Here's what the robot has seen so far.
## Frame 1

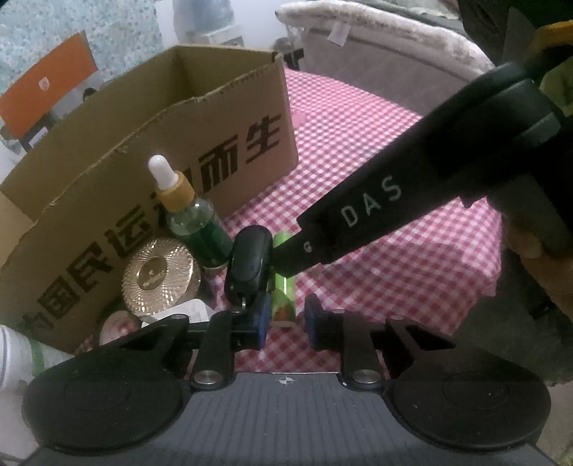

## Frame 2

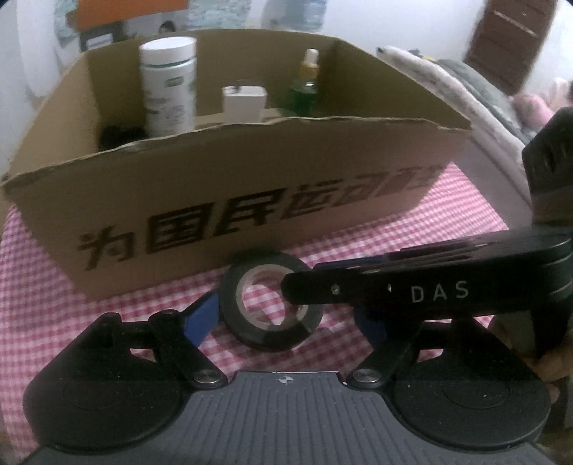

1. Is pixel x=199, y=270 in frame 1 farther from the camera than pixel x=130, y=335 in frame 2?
Yes.
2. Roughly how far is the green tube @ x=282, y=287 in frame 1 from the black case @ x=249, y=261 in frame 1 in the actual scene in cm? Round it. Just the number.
3
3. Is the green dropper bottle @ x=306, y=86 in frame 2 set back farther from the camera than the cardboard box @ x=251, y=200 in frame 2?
Yes.
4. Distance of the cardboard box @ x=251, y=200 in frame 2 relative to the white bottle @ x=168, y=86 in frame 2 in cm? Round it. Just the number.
15
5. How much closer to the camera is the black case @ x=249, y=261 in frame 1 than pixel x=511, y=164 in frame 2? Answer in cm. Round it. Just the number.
23
